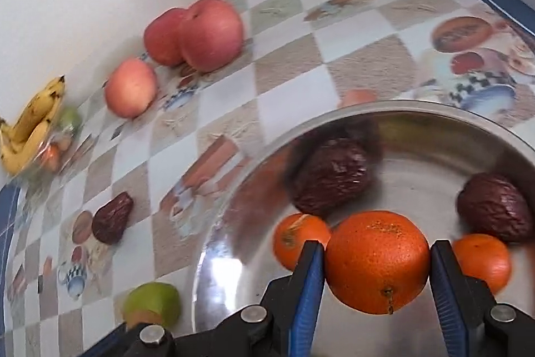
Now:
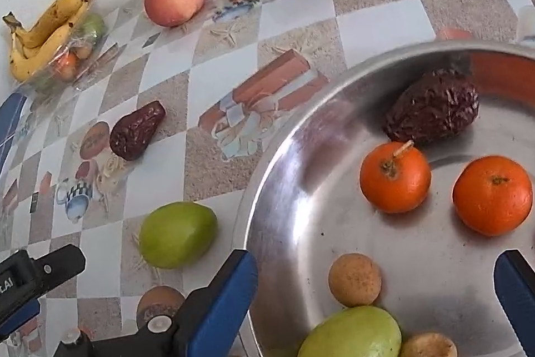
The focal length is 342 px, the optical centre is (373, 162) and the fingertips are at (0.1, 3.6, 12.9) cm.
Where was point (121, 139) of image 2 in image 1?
[101, 228]
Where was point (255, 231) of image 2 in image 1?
[201, 300]
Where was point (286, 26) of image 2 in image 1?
[218, 112]
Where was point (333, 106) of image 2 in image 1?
[248, 188]
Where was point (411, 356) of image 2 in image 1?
out of view
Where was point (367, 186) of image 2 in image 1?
[278, 254]
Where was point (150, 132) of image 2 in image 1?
[124, 219]
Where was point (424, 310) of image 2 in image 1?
[333, 352]
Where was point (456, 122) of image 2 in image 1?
[349, 187]
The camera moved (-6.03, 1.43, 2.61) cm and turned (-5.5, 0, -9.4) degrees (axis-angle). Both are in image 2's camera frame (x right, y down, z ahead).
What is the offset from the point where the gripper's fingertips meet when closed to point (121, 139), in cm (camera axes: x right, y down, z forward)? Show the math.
Same point in image 1: (101, 228)
Lens distortion: too large to triangulate
Depth: about 21.5 cm
Right of the camera: about -19.8 cm
Down from the camera: about -1.8 cm
Offset = (right, down, depth) - fingertips = (-19.8, -1.8, 21.5) - (0.1, 3.6, 12.9) = (-19.9, -5.4, 8.6) cm
Between the fingers? no
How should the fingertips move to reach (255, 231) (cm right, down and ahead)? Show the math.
Same point in image 1: (201, 300)
Lens distortion: too large to triangulate
Depth: about 16.3 cm
Right of the camera: about -6.0 cm
Down from the camera: about 3.5 cm
Offset = (right, down, depth) - fingertips = (-6.0, 3.5, 16.3) - (0.1, 3.6, 12.9) = (-6.1, -0.1, 3.4) cm
Between the fingers? no
